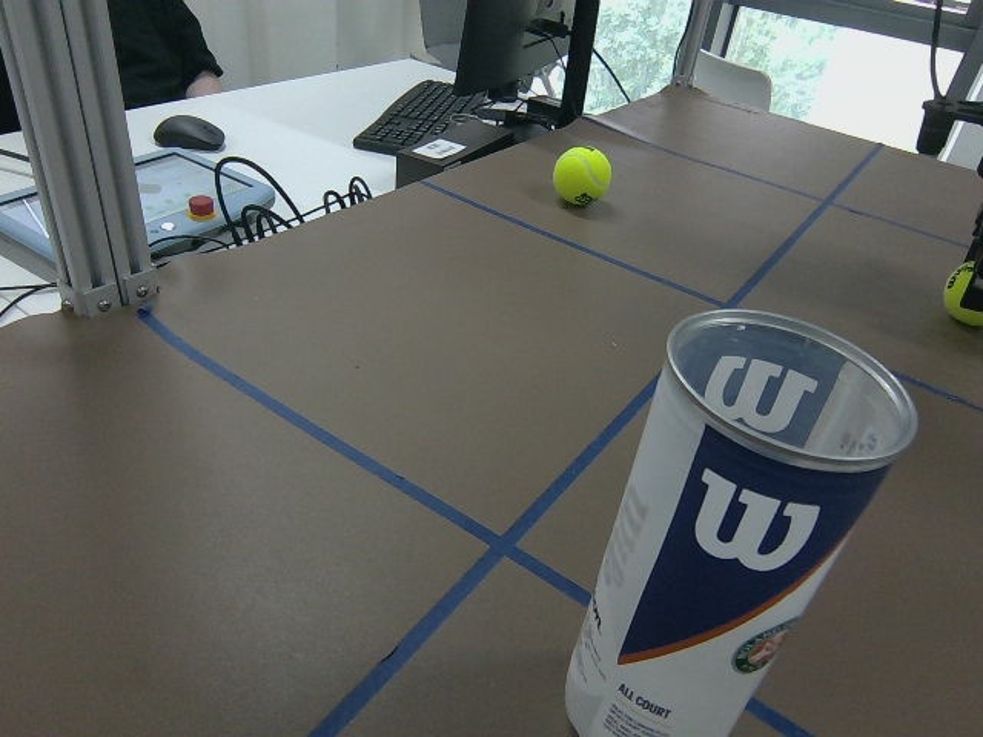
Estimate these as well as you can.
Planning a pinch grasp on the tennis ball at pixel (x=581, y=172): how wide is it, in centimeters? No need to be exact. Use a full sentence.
The estimated width of the tennis ball at pixel (x=581, y=172) is 7 cm.
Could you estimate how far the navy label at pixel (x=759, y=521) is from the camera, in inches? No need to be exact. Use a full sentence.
Along the camera's viewing axis, the navy label at pixel (x=759, y=521) is 8 in out.
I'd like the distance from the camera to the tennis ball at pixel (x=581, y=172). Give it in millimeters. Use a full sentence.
The tennis ball at pixel (x=581, y=172) has a depth from the camera of 826 mm.
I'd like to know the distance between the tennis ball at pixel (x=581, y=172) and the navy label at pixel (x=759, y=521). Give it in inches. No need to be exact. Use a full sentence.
distance from the tennis ball at pixel (x=581, y=172) to the navy label at pixel (x=759, y=521) is roughly 26 in
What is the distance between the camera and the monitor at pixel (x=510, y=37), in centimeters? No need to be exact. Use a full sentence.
Measured from the camera, the monitor at pixel (x=510, y=37) is 113 cm away.
